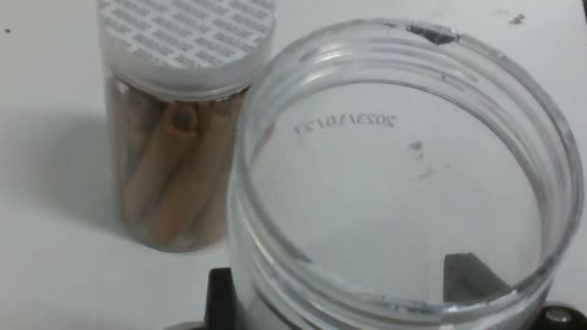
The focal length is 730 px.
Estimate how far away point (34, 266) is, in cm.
33.1
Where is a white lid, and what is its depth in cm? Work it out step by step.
Pixel: (185, 16)
Endpoints: (100, 24), (274, 24)
Apparent span = 274 - 100 = 174 px
Real span ≈ 6.0 cm
Distance from the camera = focal length · real span / apparent span = 730 · 6.0 / 174 = 25.2 cm
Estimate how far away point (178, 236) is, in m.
0.331
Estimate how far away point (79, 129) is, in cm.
37.7
